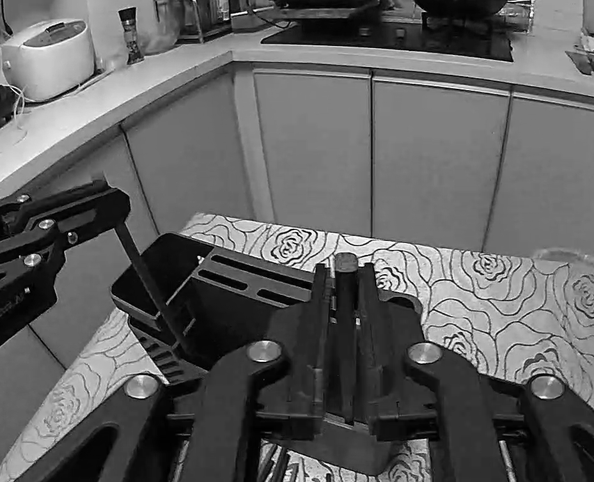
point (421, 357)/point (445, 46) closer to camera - Point (421, 357).
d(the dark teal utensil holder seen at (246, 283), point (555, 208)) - 101.0 cm.
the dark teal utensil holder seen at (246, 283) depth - 26.0 cm.
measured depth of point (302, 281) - 25.6 cm.
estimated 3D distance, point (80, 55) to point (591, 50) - 156.5 cm.
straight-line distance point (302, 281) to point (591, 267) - 40.9 cm.
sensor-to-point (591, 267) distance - 41.3 cm.
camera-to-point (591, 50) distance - 88.4 cm.
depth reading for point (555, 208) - 92.9 cm.
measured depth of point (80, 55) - 89.7 cm.
